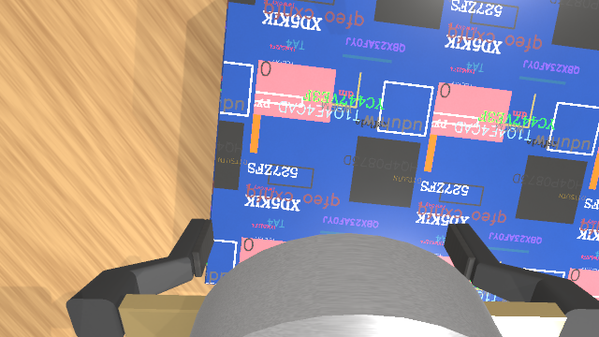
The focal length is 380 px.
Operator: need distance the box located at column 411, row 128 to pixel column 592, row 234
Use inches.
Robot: 4.5 in
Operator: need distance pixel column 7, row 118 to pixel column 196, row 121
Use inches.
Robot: 4.5 in
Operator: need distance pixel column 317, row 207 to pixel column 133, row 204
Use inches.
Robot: 5.0 in
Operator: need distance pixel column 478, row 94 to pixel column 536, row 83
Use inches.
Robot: 1.1 in
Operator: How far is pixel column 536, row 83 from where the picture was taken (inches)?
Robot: 7.4 in
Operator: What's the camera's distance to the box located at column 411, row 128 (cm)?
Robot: 18.9 cm
